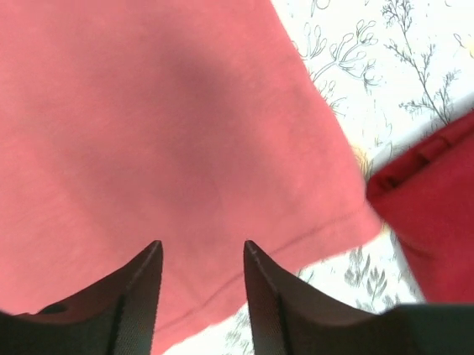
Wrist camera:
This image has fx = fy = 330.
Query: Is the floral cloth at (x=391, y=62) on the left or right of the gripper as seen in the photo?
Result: Right
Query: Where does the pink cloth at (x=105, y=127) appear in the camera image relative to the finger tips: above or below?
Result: Above
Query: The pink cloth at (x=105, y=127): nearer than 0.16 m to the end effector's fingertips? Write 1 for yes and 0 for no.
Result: 1
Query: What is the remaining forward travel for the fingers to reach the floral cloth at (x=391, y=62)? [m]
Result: 0.081 m
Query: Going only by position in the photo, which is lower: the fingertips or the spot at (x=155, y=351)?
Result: The spot at (x=155, y=351)
